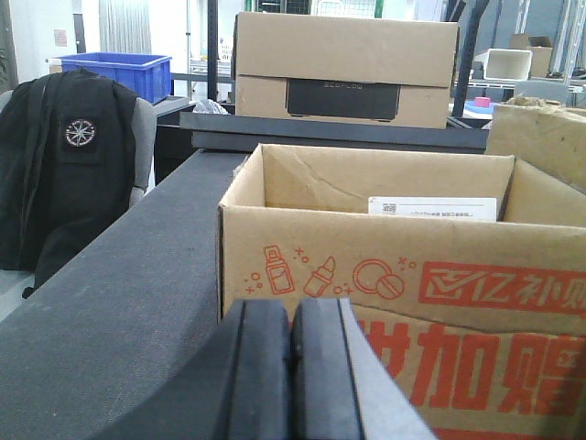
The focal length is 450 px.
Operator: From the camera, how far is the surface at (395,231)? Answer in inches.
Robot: roughly 8.7 inches
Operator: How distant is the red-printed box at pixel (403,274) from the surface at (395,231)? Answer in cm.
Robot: roughly 2.2 centimetres
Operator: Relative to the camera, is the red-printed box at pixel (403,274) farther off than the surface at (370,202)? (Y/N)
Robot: N
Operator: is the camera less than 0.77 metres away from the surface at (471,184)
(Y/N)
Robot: Y
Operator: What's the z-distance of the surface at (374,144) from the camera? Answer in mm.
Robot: roughly 980 millimetres
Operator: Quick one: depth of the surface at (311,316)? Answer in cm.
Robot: roughly 9.2 centimetres
